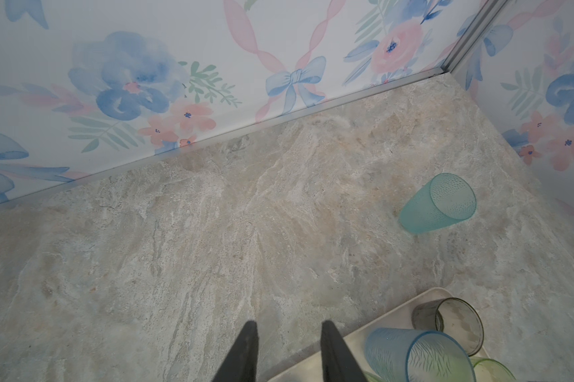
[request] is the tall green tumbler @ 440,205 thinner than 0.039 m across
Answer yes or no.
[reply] No.
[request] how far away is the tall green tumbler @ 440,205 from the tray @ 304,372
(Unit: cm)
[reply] Roughly 33.4 cm.
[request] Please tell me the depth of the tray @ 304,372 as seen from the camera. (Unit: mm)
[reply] Roughly 361 mm.
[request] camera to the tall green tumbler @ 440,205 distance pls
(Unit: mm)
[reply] Roughly 364 mm.
